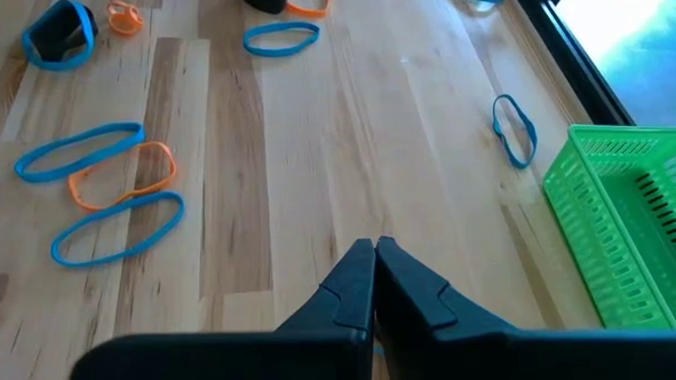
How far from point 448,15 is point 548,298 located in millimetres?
313

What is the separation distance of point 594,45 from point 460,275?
2356 mm

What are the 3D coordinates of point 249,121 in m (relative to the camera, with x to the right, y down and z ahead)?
(-0.069, -0.053, 0.291)

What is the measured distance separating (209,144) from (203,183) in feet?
0.111

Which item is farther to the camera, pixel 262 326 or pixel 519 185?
pixel 519 185

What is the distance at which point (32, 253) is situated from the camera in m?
0.216

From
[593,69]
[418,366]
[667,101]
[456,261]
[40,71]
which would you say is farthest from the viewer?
[667,101]

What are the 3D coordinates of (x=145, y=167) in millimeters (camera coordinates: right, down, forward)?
(-132, -15, 256)

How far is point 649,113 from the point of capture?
69.62 inches

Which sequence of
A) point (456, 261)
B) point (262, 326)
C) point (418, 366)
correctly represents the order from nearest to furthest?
point (418, 366) < point (262, 326) < point (456, 261)

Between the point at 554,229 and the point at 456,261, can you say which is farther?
the point at 554,229

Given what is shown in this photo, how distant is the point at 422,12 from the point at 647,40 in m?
2.522

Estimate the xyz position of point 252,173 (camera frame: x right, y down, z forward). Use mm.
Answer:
(-62, -12, 268)

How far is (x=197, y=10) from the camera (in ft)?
1.137

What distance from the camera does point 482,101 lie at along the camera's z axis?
349mm

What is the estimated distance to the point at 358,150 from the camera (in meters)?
0.295

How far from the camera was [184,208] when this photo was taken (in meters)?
0.245

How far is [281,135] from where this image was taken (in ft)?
0.949

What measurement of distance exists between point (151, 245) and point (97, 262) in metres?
0.030

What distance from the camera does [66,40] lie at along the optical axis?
287 millimetres

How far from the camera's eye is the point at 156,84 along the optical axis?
0.294 meters

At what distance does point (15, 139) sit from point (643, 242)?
46.9 cm

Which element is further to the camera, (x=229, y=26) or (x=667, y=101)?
(x=667, y=101)
